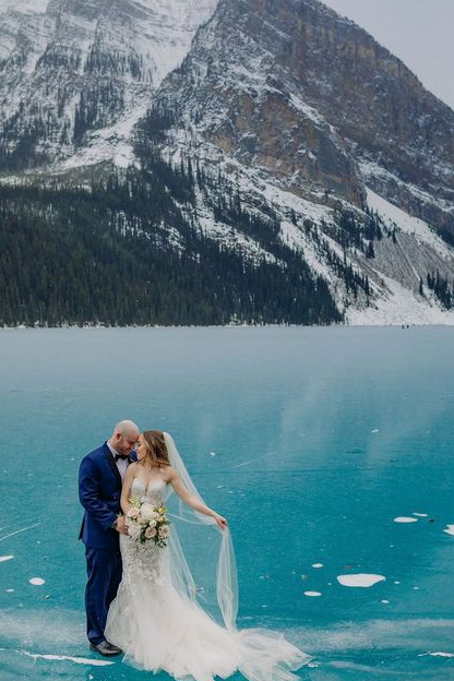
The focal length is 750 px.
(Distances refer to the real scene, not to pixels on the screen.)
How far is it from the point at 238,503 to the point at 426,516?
409 cm

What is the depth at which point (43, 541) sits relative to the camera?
46.4 ft

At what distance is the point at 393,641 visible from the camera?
9.92 metres

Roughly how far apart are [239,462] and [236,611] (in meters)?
12.3

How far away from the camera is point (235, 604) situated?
9763 mm

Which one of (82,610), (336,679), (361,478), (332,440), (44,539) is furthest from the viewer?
(332,440)

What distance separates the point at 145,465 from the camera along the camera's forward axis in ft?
29.9

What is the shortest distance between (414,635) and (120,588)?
13.0ft

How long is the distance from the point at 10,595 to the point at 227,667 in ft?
13.5

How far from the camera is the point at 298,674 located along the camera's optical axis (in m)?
9.06

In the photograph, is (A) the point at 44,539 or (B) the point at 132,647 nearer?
(B) the point at 132,647

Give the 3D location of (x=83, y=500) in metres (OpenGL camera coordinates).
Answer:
(-1.74, -1.94, -9.12)

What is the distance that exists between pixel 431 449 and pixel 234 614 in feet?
52.1

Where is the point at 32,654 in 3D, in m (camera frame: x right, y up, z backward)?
(-2.45, -3.95, -9.50)

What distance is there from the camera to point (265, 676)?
29.0 feet

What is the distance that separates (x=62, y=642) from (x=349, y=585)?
457cm

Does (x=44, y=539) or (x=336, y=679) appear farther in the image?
(x=44, y=539)

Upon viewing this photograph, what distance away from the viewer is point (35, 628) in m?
10.3

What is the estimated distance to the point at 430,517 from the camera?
15.9 metres

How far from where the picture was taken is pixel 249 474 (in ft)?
66.5

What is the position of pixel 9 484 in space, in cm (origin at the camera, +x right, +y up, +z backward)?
(-540, -357, -1867)

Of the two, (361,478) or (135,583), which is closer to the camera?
(135,583)

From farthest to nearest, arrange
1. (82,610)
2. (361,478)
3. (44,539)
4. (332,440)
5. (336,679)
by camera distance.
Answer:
(332,440) > (361,478) > (44,539) > (82,610) > (336,679)
